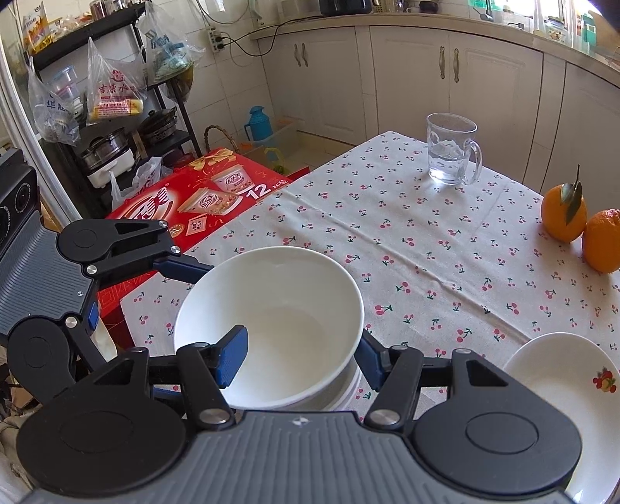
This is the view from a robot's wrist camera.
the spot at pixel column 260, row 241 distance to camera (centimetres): 37.7
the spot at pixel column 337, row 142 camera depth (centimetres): 155.4
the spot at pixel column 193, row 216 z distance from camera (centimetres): 49.5
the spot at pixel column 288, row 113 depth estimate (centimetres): 170.5
